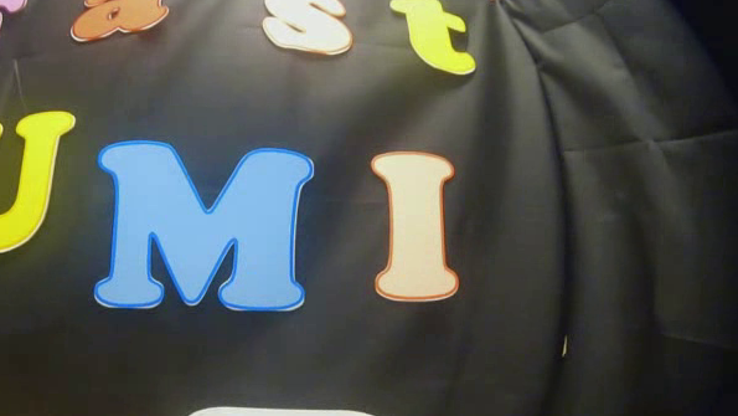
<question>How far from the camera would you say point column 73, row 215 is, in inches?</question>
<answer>19.2</answer>
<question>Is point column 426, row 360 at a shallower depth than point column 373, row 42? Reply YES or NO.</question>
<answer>YES</answer>
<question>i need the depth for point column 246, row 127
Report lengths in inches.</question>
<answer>24.6</answer>
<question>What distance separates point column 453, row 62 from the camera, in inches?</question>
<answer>32.6</answer>
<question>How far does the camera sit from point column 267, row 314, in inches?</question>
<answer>22.5</answer>
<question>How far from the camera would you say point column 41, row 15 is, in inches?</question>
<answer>20.6</answer>
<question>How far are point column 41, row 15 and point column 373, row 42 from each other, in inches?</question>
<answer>27.2</answer>
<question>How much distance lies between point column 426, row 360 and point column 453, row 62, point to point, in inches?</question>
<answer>27.1</answer>
